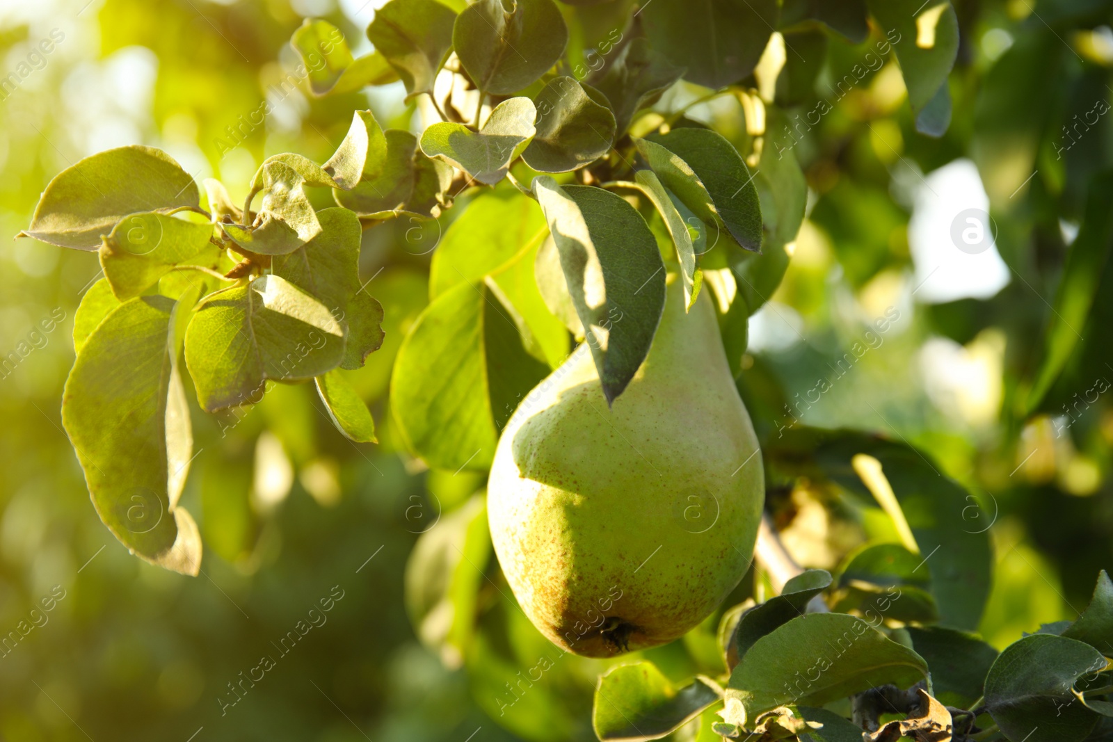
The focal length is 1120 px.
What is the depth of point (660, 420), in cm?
29.4
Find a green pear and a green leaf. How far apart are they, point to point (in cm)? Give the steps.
Green pear: pixel (628, 493), depth ~ 28.1 cm
Green leaf: pixel (133, 432), depth ~ 27.8 cm
Offset across the image ~ 12.3 cm
Depth offset = 28.1 - 27.8 = 0.3 cm
Distance = sqrt(offset across the image**2 + depth offset**2) = sqrt(12.3**2 + 0.3**2) = 12.3 cm
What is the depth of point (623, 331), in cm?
24.1
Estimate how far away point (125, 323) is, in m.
0.280
